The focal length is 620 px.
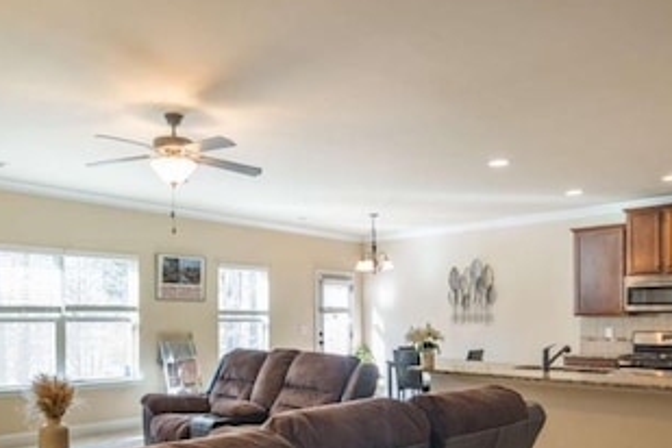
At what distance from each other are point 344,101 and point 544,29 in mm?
1270

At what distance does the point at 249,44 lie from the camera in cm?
309

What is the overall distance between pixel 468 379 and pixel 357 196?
260 cm

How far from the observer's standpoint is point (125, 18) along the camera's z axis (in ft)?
9.26

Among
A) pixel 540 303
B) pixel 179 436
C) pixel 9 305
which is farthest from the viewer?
pixel 540 303

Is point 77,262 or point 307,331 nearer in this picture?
point 77,262

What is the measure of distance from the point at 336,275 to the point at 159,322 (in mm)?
3219

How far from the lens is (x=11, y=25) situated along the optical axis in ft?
9.35

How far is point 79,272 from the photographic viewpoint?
6.41 m

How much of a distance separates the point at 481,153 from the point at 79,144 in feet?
10.3

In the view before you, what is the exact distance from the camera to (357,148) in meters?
4.93

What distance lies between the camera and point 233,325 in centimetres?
788

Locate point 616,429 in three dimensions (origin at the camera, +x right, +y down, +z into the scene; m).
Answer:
(1.89, 1.40, 4.15)

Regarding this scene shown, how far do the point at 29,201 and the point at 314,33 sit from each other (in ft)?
14.2

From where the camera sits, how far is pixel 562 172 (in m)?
5.77

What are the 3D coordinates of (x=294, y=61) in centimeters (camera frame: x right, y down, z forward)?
(-22, -81, 330)

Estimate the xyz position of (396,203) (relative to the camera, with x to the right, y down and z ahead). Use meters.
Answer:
(0.68, -0.20, 7.23)

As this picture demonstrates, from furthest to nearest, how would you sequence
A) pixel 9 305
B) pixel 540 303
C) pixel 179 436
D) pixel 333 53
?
pixel 540 303 → pixel 9 305 → pixel 179 436 → pixel 333 53

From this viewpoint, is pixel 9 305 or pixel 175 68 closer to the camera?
pixel 175 68

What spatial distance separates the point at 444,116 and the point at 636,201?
3905 mm

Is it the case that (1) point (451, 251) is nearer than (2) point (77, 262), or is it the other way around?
(2) point (77, 262)

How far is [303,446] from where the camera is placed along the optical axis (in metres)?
1.62

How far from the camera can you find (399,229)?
9.22 meters
